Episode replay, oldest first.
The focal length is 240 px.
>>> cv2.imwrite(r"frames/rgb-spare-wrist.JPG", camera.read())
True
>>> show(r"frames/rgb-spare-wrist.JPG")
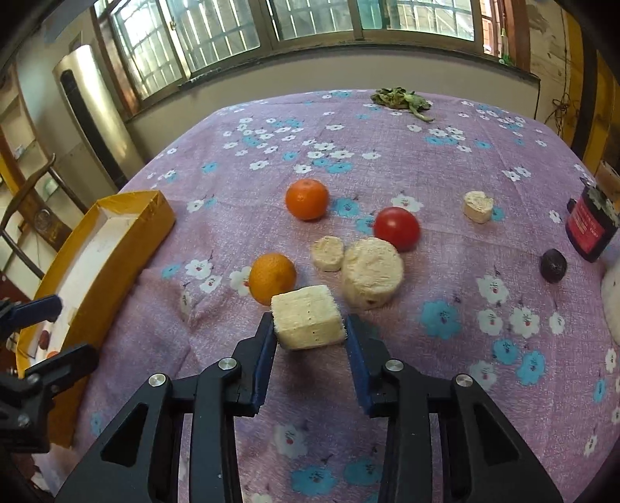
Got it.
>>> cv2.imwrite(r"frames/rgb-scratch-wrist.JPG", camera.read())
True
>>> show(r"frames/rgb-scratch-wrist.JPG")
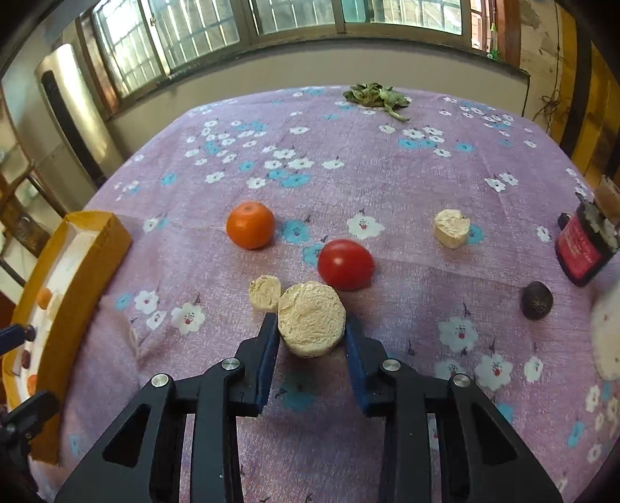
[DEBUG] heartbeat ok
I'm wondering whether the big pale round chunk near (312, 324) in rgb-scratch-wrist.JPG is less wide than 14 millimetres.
No
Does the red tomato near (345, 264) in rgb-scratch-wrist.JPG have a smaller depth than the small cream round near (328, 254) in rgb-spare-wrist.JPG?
Yes
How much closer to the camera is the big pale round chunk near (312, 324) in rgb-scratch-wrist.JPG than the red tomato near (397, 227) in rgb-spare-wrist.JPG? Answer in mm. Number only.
36
